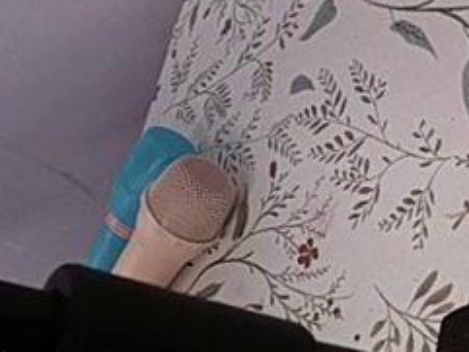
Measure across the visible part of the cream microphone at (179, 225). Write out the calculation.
Actual size ≈ 4.4 cm
Endpoints: (141, 206), (212, 242)
Size in the image = √((212 - 141)² + (242 - 206)²) = 80 px
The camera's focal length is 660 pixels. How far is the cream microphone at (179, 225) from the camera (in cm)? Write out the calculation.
Distance from the camera = focal length · actual size / size in the image = 660 · 4.4 / 80 = 36.3 cm
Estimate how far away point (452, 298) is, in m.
0.219
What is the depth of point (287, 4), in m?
0.385
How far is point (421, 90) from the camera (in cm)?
26.1
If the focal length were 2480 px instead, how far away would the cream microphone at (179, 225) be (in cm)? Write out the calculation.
Distance from the camera = focal length · actual size / size in the image = 2480 · 4.4 / 80 = 136.4 cm
